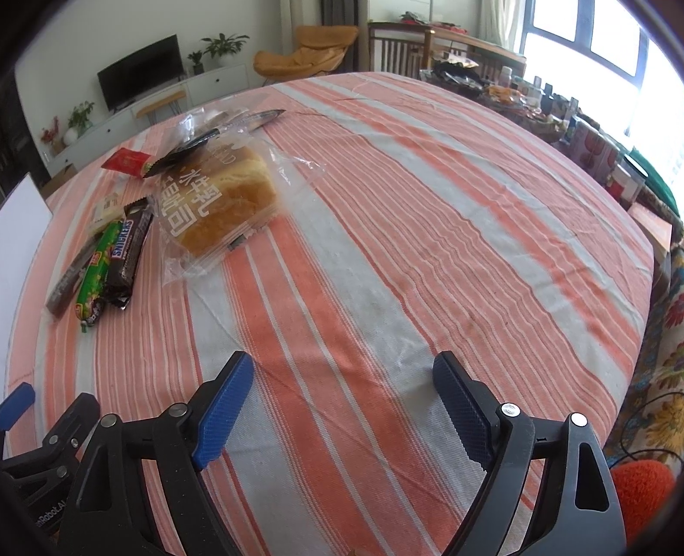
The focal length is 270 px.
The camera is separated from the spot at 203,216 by 13.5 cm.
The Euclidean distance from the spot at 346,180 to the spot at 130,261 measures 17.9 cm.
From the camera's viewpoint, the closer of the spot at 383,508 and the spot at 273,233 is the spot at 383,508.
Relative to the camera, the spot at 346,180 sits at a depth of 20.7 cm.
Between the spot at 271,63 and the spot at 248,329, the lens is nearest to the spot at 248,329.
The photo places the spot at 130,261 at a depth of 14.8 cm.
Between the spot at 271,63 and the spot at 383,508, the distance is 225.3 cm.
